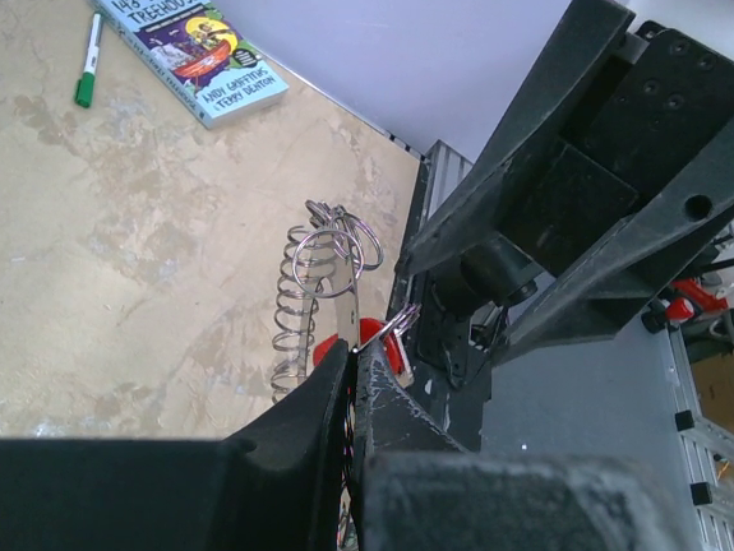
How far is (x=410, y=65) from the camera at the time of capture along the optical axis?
704 mm

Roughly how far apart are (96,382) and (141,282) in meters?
0.093

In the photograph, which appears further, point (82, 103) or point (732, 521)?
point (732, 521)

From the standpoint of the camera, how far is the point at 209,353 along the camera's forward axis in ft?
1.437

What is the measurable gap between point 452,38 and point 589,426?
21.79 inches

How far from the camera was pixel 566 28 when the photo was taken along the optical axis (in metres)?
0.171

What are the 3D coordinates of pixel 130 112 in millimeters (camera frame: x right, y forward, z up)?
(-243, 515, 168)

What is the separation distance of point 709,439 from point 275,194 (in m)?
0.760

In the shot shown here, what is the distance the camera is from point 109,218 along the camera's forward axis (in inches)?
17.67

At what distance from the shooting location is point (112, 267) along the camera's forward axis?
16.90 inches

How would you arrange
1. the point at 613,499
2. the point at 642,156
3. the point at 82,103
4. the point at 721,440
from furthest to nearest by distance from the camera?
1. the point at 721,440
2. the point at 82,103
3. the point at 642,156
4. the point at 613,499

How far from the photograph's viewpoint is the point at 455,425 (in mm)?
534

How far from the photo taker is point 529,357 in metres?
0.653

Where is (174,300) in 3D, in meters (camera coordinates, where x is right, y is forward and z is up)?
(-0.170, 0.444, -0.022)

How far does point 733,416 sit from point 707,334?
39.6 cm

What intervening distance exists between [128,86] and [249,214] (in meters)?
0.187

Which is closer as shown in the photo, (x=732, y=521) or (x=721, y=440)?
(x=732, y=521)

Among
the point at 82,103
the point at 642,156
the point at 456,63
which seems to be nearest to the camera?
the point at 642,156

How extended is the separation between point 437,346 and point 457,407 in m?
0.071

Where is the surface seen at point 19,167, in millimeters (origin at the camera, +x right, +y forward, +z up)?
(-296, 428, 92)

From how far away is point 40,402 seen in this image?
357 mm

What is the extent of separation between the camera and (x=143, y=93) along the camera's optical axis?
536 millimetres

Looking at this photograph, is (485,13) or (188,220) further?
(485,13)
